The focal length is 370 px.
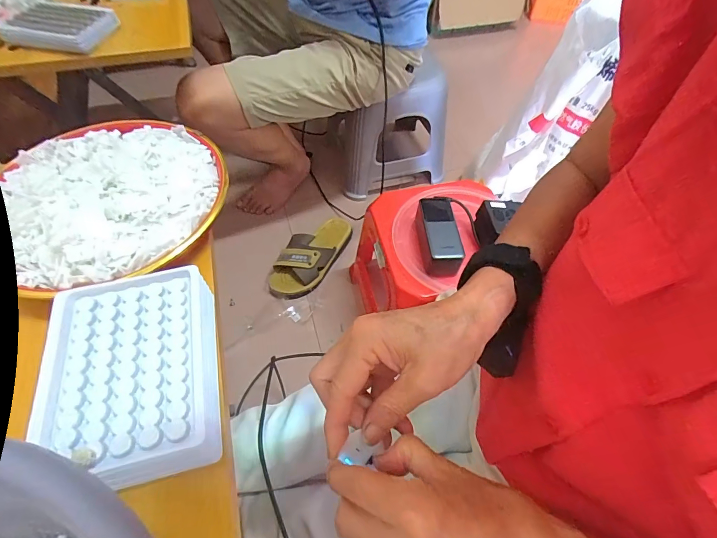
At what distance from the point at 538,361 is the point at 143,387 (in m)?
0.27

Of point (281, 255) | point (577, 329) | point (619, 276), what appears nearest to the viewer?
point (619, 276)

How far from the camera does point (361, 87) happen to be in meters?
0.75

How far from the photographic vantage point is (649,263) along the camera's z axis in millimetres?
202

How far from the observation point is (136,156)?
35.9 centimetres

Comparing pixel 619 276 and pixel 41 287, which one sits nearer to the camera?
pixel 619 276

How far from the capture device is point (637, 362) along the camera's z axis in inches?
8.77

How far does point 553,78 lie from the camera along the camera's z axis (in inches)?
24.43

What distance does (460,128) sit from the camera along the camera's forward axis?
1.87 meters

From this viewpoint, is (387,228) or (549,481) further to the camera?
(387,228)

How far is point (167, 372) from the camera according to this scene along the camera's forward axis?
0.24m

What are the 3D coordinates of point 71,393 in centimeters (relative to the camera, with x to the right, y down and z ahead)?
(-17.8, 7.8, 23.1)

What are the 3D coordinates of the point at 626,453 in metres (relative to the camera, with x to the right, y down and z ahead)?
(0.167, 0.115, 0.232)

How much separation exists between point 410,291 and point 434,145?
1.886ft

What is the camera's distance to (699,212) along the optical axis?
0.18 m

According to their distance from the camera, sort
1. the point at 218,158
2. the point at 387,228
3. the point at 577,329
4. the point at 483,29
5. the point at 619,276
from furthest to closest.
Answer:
the point at 483,29 → the point at 387,228 → the point at 218,158 → the point at 577,329 → the point at 619,276

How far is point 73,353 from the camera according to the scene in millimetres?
247

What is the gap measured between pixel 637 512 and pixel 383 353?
18.6cm

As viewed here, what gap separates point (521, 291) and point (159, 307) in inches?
10.23

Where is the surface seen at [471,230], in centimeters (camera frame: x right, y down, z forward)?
(20.9, -7.2, 68.5)

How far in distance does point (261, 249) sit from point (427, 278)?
1.637ft

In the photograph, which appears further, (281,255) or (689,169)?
(281,255)

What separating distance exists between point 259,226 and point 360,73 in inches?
18.67
